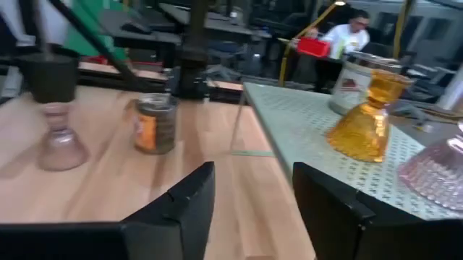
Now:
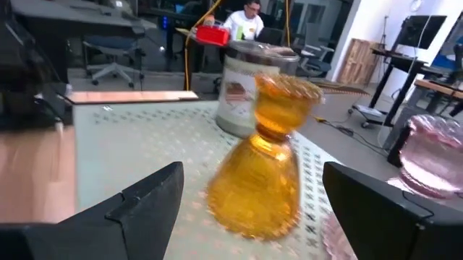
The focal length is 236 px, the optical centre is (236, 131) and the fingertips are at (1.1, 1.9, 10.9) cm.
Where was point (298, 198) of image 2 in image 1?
[385, 146]
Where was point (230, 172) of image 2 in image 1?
[345, 123]
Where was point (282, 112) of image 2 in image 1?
[385, 91]
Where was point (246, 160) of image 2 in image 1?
[357, 117]
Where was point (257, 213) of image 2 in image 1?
[358, 147]
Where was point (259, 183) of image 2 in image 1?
[362, 130]
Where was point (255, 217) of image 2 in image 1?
[356, 149]
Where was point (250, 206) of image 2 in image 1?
[354, 142]
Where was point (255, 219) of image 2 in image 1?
[356, 150]
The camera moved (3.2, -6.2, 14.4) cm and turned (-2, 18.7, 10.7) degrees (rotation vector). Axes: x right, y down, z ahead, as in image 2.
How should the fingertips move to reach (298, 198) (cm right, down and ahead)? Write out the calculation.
Match in image 1: (385, 146)
Lens distortion: small
Corrected for the turn = (385, 146) rotated by (2, -18.7, -10.7) degrees = (293, 119)
Disparity in y = 119 - 198 = -79 px
Pixels from centre = 119 - 131 = -12 px
Depth = (focal length × move down - pixels from centre × move ahead) / disparity = (236 × (-6.2) - (-12) × 14.4) / (-79) = (-1463.2 - (-172.8)) / (-79) = -1290.4 / (-79) = 16.3 cm
Right of the camera = (x - centre x) × depth / focal length = (298 - 236) × 16.3 / 236 = 4.3 cm
Down from the camera = (y - centre y) × depth / focal length = (198 - 131) × 16.3 / 236 = 4.6 cm
Offset = (right, down, depth) - fingertips = (4.3, 4.6, 16.3) - (1.1, 1.9, 10.9) = (3.2, 2.7, 5.4) cm
Between the fingers? no
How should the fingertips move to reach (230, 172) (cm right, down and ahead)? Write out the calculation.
Match in image 1: (345, 123)
Lens distortion: small
Corrected for the turn = (345, 123) rotated by (2, -18.7, -10.7) degrees = (258, 104)
Disparity in y = 104 - 172 = -68 px
Pixels from centre = 104 - 131 = -27 px
Depth = (focal length × move down - pixels from centre × move ahead) / disparity = (236 × (-6.2) - (-27) × 14.4) / (-68) = (-1463.2 - (-388.8)) / (-68) = -1074.4 / (-68) = 15.8 cm
Right of the camera = (x - centre x) × depth / focal length = (230 - 236) × 15.8 / 236 = -0.4 cm
Down from the camera = (y - centre y) × depth / focal length = (172 - 131) × 15.8 / 236 = 2.7 cm
Offset = (right, down, depth) - fingertips = (-0.4, 2.7, 15.8) - (1.1, 1.9, 10.9) = (-1.5, 0.8, 4.9) cm
Between the fingers? no
